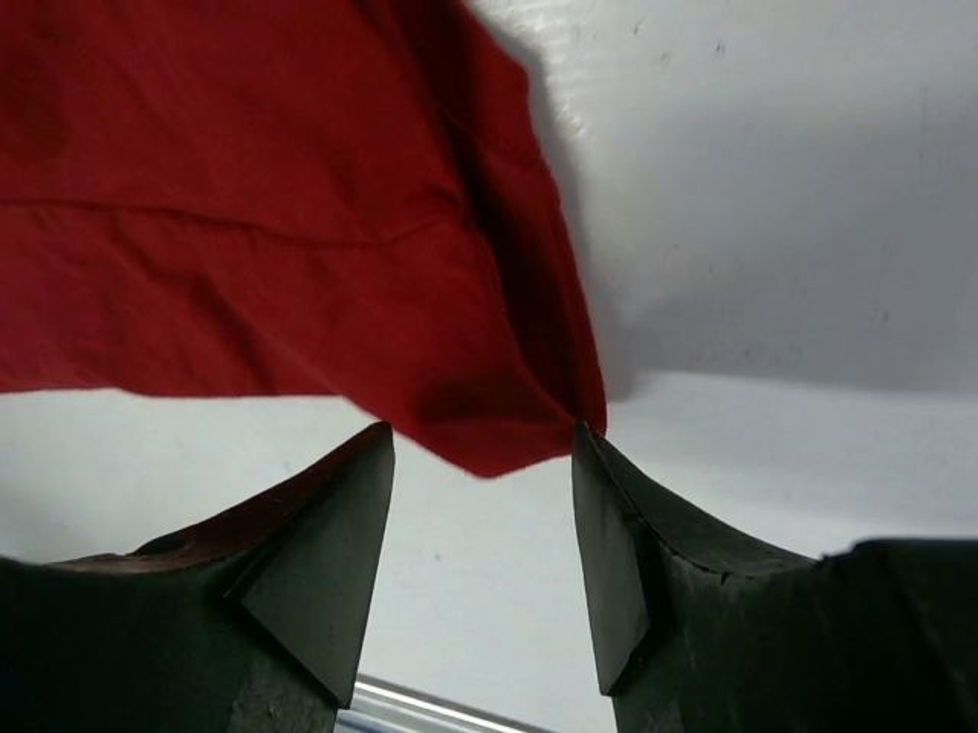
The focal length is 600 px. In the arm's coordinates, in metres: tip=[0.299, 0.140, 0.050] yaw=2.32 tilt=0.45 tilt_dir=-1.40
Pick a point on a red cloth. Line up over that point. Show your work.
Red cloth: at (266, 197)
Going straight down, the gripper lands at: (517, 378)
Offset right in the image ~ -0.075 m
Offset up in the image ~ 0.043 m
Image right, in the arm's axes = (cos(yaw), sin(yaw)) = (cos(2.32), sin(2.32)) = (-0.681, 0.732)
Image up, in the arm's axes = (-sin(yaw), cos(yaw)) = (-0.732, -0.681)
Move = offset right * image right + offset up * image up = -0.075 * (-0.681, 0.732) + 0.043 * (-0.732, -0.681) = (0.020, -0.084) m
New position = tip + move = (0.299, 0.140) + (0.020, -0.084) = (0.319, 0.056) m
Distance to move = sqrt(0.020**2 + (-0.084)**2) = 0.086 m
Lined up to begin with (within 0.02 m)? 0.086 >= 0.02, so no
